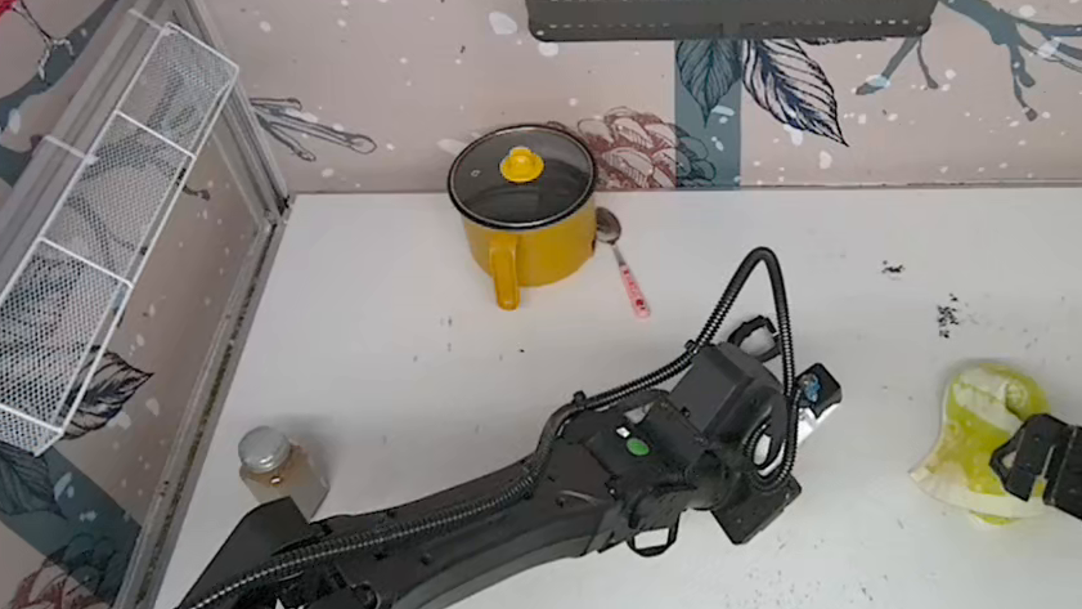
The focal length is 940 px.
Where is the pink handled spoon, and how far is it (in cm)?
(607, 225), 118.7 cm
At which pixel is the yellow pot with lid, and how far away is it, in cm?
(521, 192), 108.7 cm
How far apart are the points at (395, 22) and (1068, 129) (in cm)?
85.0
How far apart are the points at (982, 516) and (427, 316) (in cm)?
65.4
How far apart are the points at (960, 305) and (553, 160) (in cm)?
51.7
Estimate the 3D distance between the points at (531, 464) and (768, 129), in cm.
73.3
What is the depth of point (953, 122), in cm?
120.3
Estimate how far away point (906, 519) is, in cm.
94.3
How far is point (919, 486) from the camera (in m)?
0.96
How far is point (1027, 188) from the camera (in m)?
1.27
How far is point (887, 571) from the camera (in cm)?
90.7
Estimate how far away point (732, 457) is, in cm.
71.6
